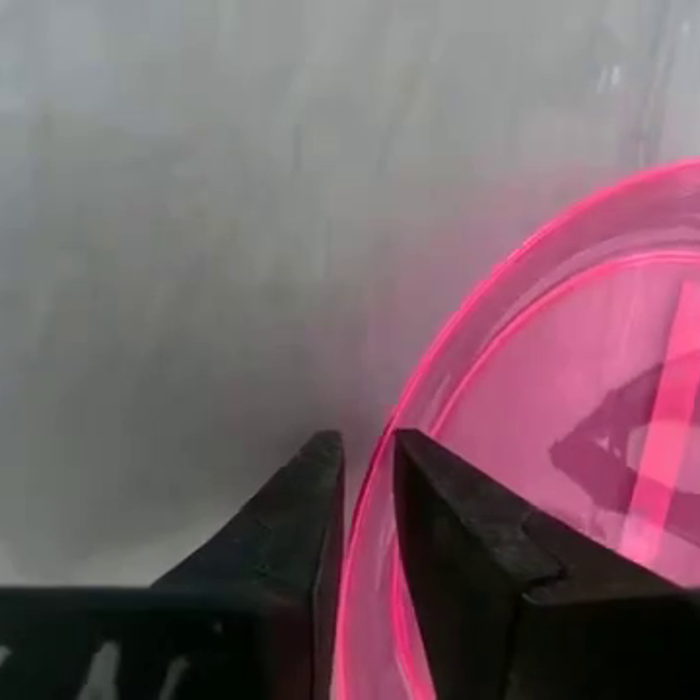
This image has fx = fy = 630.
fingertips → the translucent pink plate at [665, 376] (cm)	8
